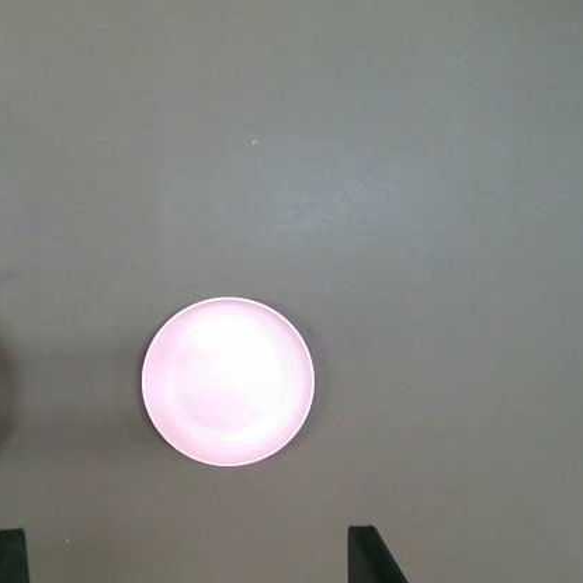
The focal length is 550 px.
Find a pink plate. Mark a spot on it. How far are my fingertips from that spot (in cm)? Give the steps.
Where the fingertips would meet: pixel (188, 537), depth ~ 16.4 cm
Pink plate: pixel (228, 371), depth ~ 63.0 cm
Forward = object depth - fingertip depth = 63.0 - 16.4 = 46.6 cm
Right of the fingertips ~ 1.6 cm
Down from the fingertips ~ -2.3 cm
Total distance = sqrt(forward**2 + right**2 + down**2) = sqrt(46.6**2 + 1.6**2 + (-2.3)**2) = 46.7 cm
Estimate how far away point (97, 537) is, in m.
0.67
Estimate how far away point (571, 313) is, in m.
0.63
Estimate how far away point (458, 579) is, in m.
0.67
